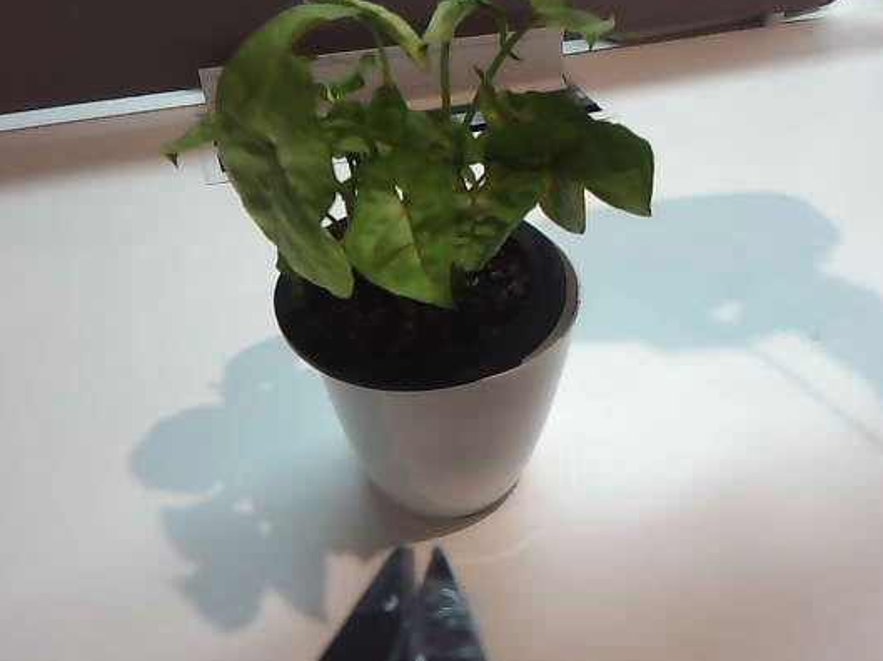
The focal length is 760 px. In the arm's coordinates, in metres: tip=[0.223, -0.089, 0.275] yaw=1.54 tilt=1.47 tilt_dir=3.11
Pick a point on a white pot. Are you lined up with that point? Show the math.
White pot: pixel (448, 451)
Spot straight below the gripper: below the picture
Error right in the picture ≈ -0.012 m
Error up in the picture ≈ 0.178 m
Picture right, in the arm's axes = (cos(yaw), sin(yaw)) = (cos(1.54), sin(1.54)) = (0.031, 1.000)
Picture up, in the arm's axes = (-sin(yaw), cos(yaw)) = (-1.000, 0.031)
Move = error right × picture right + error up × picture up = -0.012 × (0.031, 1.000) + 0.178 × (-1.000, 0.031) = (-0.178, -0.006) m
Target = tip + move = (0.223, -0.089) + (-0.178, -0.006) = (0.045, -0.095) m
Distance to move = √((-0.178)² + (-0.006)²) = 0.178 m
Lined up (within 0.02 m)? 0.178 ≥ 0.02, so no
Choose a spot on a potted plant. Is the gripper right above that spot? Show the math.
Potted plant: pixel (448, 192)
Spot straight below the gripper: below the picture
Error right in the picture ≈ -0.007 m
Error up in the picture ≈ 0.163 m
Picture right, in the arm's axes = (cos(yaw), sin(yaw)) = (cos(1.54), sin(1.54)) = (0.031, 1.000)
Picture up, in the arm's axes = (-sin(yaw), cos(yaw)) = (-1.000, 0.031)
Move = error right × picture right + error up × picture up = -0.007 × (0.031, 1.000) + 0.163 × (-1.000, 0.031) = (-0.163, -0.002) m
Target = tip + move = (0.223, -0.089) + (-0.163, -0.002) = (0.060, -0.091) m
Distance to move = √((-0.163)² + (-0.002)²) = 0.163 m
Lined up (within 0.02 m)? 0.163 ≥ 0.02, so no
